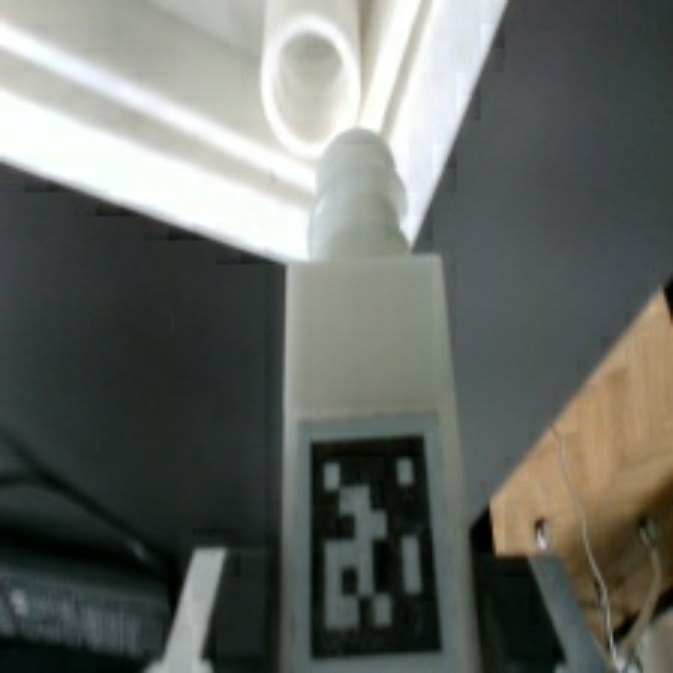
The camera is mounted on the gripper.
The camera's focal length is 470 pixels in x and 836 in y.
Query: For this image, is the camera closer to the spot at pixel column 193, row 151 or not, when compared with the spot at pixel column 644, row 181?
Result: Yes
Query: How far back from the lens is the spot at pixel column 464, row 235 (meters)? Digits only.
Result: 0.233
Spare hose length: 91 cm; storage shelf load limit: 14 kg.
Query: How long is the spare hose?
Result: The spare hose is 91 cm long.
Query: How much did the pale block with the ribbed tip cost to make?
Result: Can't tell from the photo.
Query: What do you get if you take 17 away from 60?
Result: 43
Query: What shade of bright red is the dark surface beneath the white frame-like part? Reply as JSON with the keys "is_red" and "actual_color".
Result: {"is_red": false, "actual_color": "dark grey"}
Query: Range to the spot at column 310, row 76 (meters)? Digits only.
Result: 0.171
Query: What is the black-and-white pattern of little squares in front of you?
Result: A square-patterned visual marker.
